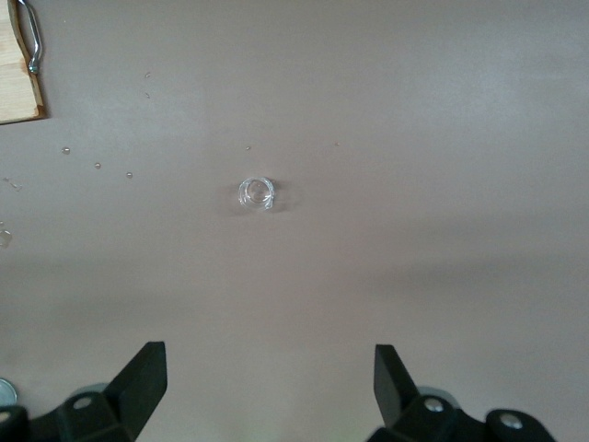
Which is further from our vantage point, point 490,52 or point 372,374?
point 372,374

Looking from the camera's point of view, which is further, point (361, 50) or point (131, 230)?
point (131, 230)

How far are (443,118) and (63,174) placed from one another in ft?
1.93

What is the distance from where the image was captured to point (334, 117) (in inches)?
20.88

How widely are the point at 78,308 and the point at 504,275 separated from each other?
70.7 cm

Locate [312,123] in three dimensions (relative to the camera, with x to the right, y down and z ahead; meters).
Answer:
(0.023, -0.147, 0.532)

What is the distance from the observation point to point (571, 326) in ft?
1.93

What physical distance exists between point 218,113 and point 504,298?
21.43 inches

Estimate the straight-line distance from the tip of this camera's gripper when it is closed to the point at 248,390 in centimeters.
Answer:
51.7

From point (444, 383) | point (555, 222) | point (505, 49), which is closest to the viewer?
point (505, 49)

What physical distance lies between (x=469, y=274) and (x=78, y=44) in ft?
2.27

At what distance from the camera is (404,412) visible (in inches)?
4.16

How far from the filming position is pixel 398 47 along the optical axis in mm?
511

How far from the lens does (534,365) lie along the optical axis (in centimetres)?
60.2

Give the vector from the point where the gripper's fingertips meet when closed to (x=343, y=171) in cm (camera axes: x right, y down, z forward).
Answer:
(8.2, -13.7, 38.2)

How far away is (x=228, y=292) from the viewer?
23.02 inches

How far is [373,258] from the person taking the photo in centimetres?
57.1

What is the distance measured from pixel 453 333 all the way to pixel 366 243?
21.7 cm

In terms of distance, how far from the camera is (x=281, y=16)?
504mm

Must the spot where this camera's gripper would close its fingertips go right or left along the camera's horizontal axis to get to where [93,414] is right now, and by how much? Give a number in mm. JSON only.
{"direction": "left", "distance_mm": 50}

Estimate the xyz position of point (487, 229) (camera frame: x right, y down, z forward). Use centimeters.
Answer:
(30.1, 1.2, 56.0)

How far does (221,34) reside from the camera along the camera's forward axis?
0.51 metres

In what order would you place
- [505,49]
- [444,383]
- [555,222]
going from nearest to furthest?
1. [505,49]
2. [555,222]
3. [444,383]

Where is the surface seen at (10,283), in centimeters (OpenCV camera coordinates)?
(-47.4, 10.1, 58.5)

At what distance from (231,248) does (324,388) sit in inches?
11.56

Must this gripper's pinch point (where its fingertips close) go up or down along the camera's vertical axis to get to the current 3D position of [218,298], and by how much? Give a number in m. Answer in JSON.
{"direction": "down", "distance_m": 0.066}

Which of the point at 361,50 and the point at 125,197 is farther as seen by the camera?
the point at 125,197
